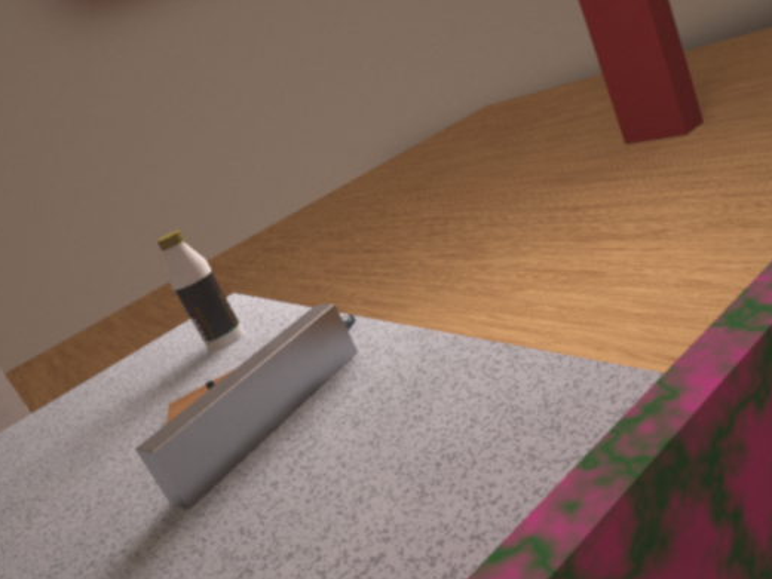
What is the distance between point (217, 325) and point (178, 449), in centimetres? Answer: 33.1 centimeters
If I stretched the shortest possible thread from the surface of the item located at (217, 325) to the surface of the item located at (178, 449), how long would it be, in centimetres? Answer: 22.5 centimeters
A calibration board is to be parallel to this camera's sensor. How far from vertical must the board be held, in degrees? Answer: 18 deg
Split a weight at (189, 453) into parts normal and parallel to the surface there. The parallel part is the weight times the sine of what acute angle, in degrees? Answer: 90 deg
